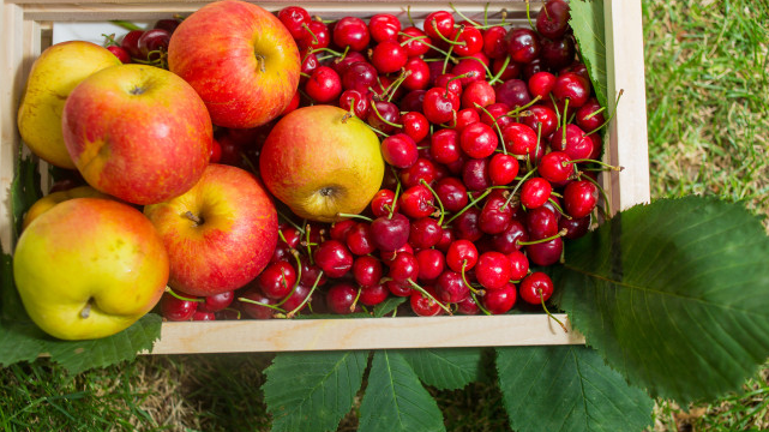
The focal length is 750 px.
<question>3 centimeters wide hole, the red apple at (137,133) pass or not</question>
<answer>No</answer>
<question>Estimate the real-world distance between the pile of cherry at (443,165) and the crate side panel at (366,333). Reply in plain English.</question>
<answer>Approximately 11.6 centimeters.</answer>
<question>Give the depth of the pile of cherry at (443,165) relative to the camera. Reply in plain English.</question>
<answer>That's 46.0 centimeters.</answer>
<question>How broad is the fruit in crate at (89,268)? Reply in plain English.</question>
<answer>That'd be about 7.7 centimeters.</answer>
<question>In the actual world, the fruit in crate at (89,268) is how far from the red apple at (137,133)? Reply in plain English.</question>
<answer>Estimated: 7.1 centimeters.</answer>
